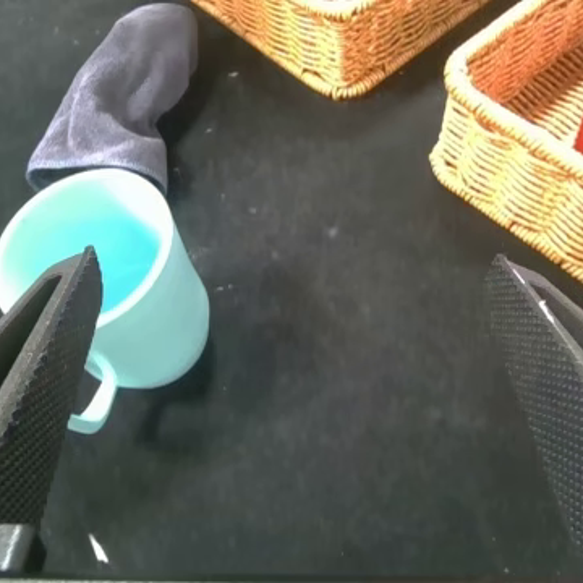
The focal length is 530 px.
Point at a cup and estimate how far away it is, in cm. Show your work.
Location: (102, 209)
Edge pixels: (45, 188), (158, 386)
Apparent size = sqrt((158 - 45)^2 + (386 - 188)^2) = 228 px
True size ≈ 10.9 cm
Depth = focal length * true size / apparent size = 530 * 10.9 / 228 = 25.3 cm
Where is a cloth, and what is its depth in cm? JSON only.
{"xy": [128, 88], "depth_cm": 34.1}
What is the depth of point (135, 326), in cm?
21.5
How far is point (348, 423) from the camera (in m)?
0.26
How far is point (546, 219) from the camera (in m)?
0.26
